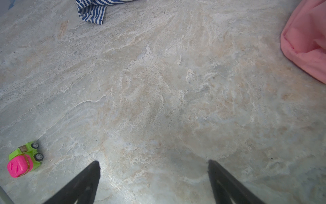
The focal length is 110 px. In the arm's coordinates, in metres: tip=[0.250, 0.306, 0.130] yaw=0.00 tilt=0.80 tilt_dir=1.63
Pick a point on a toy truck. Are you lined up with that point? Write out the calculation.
Toy truck: at (24, 159)
Spot straight below the gripper: (158, 154)
Offset right in the image ≈ -0.220 m
Offset up in the image ≈ -0.004 m
Image right, in the arm's axes = (cos(yaw), sin(yaw)) = (cos(0.00), sin(0.00)) = (1.000, 0.000)
Image up, in the arm's axes = (-sin(yaw), cos(yaw)) = (0.000, 1.000)
Move = offset right × image right + offset up × image up = -0.220 × (1.000, 0.000) + (-0.004) × (0.000, 1.000) = (-0.220, -0.004) m
Target = tip + move = (0.250, 0.306) + (-0.220, -0.004) = (0.030, 0.302) m
Length of the move = √((-0.220)² + (-0.004)²) = 0.220 m
Lined up (within 0.02 m)? 0.220 ≥ 0.02, so no
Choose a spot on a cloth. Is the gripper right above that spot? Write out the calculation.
Cloth: at (91, 12)
Spot straight below the gripper: (158, 154)
Offset right in the image ≈ -0.170 m
Offset up in the image ≈ 0.328 m
Image right, in the arm's axes = (cos(yaw), sin(yaw)) = (cos(0.00), sin(0.00)) = (1.000, 0.000)
Image up, in the arm's axes = (-sin(yaw), cos(yaw)) = (0.000, 1.000)
Move = offset right × image right + offset up × image up = -0.170 × (1.000, 0.000) + 0.328 × (0.000, 1.000) = (-0.170, 0.328) m
Target = tip + move = (0.250, 0.306) + (-0.170, 0.328) = (0.080, 0.634) m
Length of the move = √((-0.170)² + 0.328²) = 0.369 m
Lined up (within 0.02 m)? 0.369 ≥ 0.02, so no
